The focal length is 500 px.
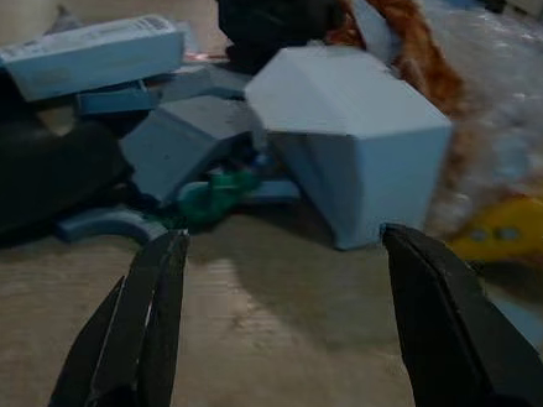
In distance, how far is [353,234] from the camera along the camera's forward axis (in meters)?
0.223

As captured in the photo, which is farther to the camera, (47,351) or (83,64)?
(83,64)

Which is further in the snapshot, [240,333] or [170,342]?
[240,333]

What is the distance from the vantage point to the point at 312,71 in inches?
9.37

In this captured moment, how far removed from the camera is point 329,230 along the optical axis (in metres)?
0.239

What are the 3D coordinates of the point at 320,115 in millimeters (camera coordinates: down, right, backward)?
(-37, 20, -209)

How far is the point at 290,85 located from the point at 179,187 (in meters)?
0.069

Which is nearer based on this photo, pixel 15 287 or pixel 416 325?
pixel 416 325

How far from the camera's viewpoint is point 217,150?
0.237m

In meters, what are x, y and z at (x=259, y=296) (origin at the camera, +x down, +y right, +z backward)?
(0.037, -0.005, -0.204)

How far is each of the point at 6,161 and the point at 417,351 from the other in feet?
0.707

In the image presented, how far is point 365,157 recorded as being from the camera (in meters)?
0.201

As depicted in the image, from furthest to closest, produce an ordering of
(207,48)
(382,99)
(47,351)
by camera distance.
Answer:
(207,48) → (382,99) → (47,351)

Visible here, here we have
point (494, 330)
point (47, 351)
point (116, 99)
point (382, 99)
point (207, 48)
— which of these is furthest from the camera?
point (207, 48)

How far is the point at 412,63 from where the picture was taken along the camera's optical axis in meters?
0.252

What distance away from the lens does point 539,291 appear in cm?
22.6

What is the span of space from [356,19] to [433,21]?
0.141 feet

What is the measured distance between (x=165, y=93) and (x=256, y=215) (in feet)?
0.385

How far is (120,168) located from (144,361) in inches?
6.66

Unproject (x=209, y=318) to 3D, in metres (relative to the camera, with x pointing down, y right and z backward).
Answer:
(0.043, -0.023, -0.193)

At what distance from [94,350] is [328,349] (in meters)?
0.130

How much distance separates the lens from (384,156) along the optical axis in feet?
0.669

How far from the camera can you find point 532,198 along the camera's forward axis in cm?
20.7
